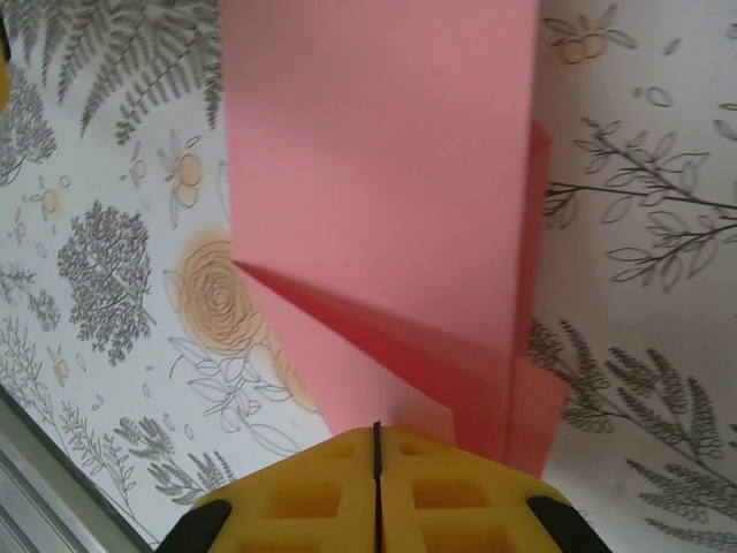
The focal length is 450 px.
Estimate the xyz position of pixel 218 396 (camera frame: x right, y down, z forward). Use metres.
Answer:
(-0.053, 0.042, 0.155)

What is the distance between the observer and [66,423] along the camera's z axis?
0.198 meters

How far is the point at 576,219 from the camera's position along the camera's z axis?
102 mm

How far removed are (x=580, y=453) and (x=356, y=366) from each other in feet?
0.189

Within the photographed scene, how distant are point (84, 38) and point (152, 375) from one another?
0.129 metres

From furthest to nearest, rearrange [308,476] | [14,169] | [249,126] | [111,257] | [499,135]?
[14,169], [111,257], [249,126], [499,135], [308,476]

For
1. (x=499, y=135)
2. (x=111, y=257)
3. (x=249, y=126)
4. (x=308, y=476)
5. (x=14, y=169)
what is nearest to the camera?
(x=308, y=476)

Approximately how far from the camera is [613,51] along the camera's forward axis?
9.5 centimetres

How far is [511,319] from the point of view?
3.70 inches

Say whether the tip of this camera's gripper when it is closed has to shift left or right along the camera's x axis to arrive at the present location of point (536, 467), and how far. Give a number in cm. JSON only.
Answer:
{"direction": "right", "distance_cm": 3.5}

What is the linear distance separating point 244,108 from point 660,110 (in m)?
0.107

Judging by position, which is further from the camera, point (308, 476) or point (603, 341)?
point (603, 341)

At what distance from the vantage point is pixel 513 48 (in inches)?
3.42

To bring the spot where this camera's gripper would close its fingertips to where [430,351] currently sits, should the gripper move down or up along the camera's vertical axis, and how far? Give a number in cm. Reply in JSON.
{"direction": "up", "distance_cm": 1.8}

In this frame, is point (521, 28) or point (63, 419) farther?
point (63, 419)

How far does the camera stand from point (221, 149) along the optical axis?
0.144 meters

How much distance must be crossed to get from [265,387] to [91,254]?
0.095 m

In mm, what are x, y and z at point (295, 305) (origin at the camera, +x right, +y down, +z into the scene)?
(-22, 8, 129)

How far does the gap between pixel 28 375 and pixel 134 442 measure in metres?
0.075

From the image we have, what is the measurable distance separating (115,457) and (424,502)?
0.166 metres

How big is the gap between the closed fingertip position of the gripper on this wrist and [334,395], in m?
0.033

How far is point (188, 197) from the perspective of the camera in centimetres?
15.2

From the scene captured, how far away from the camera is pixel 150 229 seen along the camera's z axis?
0.162m

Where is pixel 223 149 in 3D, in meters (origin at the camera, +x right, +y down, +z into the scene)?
(-0.047, -0.041, 0.143)

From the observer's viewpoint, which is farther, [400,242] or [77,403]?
[77,403]

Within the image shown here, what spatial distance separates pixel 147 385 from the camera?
6.73 inches

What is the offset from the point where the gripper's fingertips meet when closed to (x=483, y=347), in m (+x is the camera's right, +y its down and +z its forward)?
(0.023, -0.020, 0.004)
